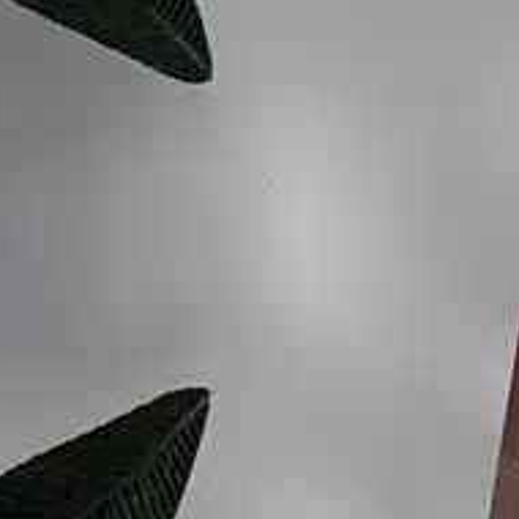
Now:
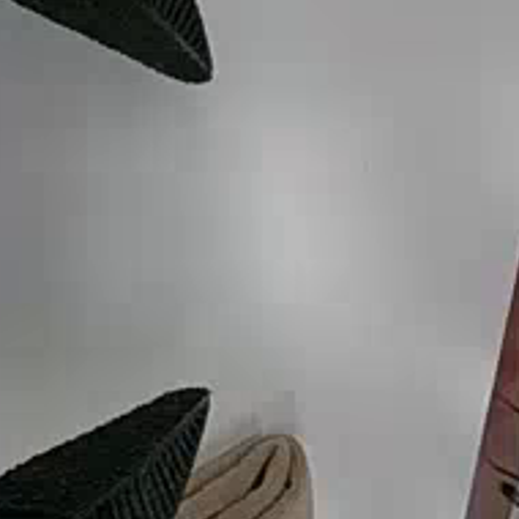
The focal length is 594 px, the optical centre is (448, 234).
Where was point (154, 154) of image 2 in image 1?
[117, 81]
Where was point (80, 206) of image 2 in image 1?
[33, 137]
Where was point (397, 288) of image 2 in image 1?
[404, 252]
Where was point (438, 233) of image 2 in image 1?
[446, 193]
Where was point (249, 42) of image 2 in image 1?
out of view
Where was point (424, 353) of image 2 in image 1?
[438, 326]
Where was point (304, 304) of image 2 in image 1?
[302, 265]
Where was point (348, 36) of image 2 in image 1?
out of view
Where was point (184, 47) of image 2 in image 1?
on the gripper
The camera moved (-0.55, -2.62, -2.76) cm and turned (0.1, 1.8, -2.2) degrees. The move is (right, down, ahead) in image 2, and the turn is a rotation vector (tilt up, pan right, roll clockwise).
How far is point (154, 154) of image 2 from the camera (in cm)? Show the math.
Same point in image 1: (117, 81)
Lens distortion: small
Corrected for the turn = (117, 81) rotated by (-0.1, -1.8, 2.2) degrees = (99, 66)
Disparity in y = 66 − 154 = -88 px
Pixels from centre = 66 − 234 = -168 px
Depth = (focal length × move down − pixels from centre × move ahead) / disparity = (594 × (-2.62) − (-168) × (-2.76)) / (-88) = (-1556.28 − 463.68) / (-88) = -2019.96 / (-88) = 23.0 cm
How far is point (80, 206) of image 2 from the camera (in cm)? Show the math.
Same point in image 1: (33, 137)
Lens distortion: small
Corrected for the turn = (33, 137) rotated by (-0.1, -1.8, 2.2) degrees = (9, 119)
Disparity in y = 119 − 206 = -87 px
Pixels from centre = 119 − 234 = -115 px
Depth = (focal length × move down − pixels from centre × move ahead) / disparity = (594 × (-2.62) − (-115) × (-2.76)) / (-87) = (-1556.28 − 317.4) / (-87) = -1873.68 / (-87) = 21.5 cm
